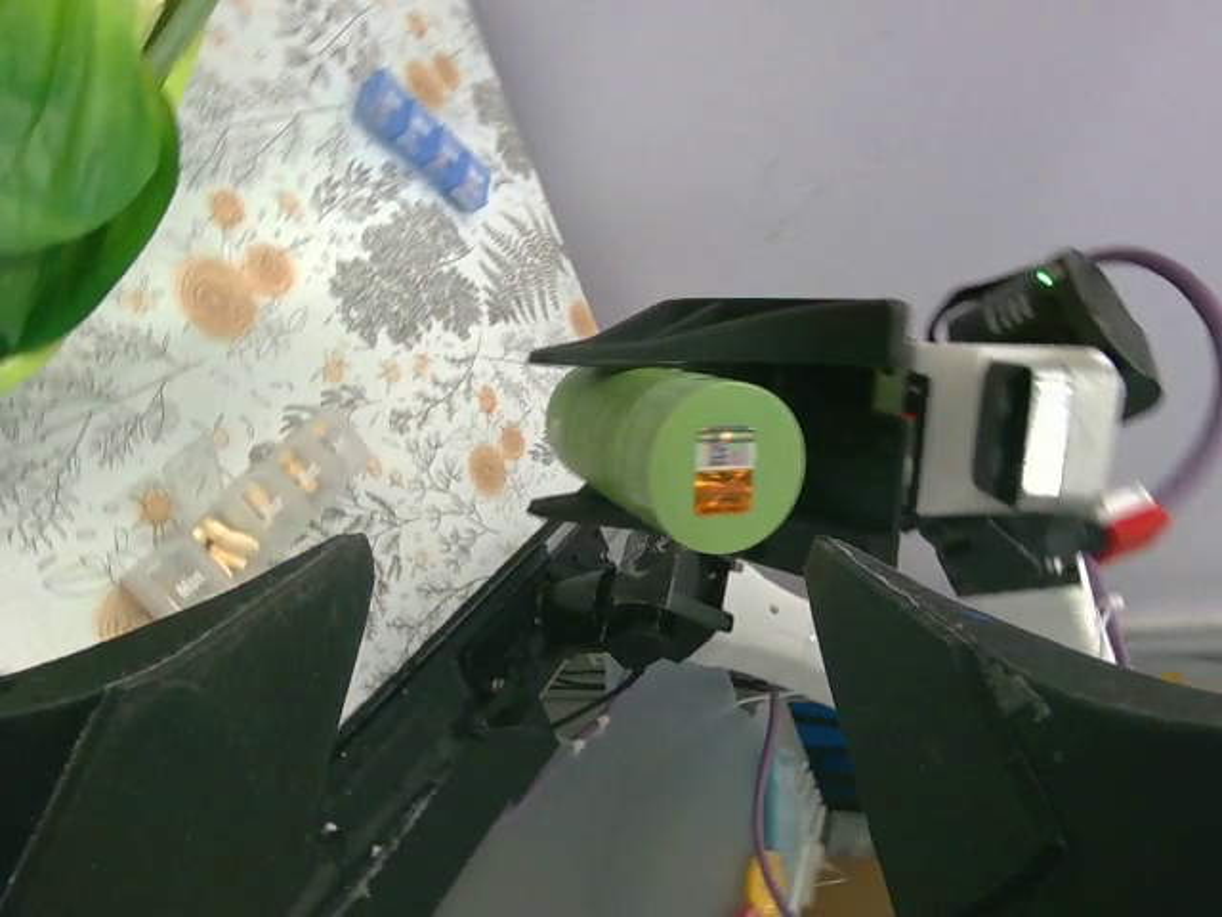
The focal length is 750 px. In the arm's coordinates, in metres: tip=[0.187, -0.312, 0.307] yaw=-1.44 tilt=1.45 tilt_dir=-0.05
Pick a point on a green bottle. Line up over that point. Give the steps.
Green bottle: pixel (697, 453)
Where the gripper would land: left of the image
Error right in the image ≈ 0.049 m
Error up in the image ≈ 0.043 m
Image right, in the arm's axes = (cos(yaw), sin(yaw)) = (cos(-1.44), sin(-1.44)) = (0.130, -0.991)
Image up, in the arm's axes = (-sin(yaw), cos(yaw)) = (0.991, 0.130)
Move = error right × image right + error up × image up = 0.049 × (0.130, -0.991) + 0.043 × (0.991, 0.130) = (0.049, -0.043) m
Goal = tip + move = (0.187, -0.312) + (0.049, -0.043) = (0.236, -0.355) m
Distance to move = √(0.049² + (-0.043)²) = 0.065 m
Lined up to begin with (within 0.02 m)? 0.065 ≥ 0.02, so no
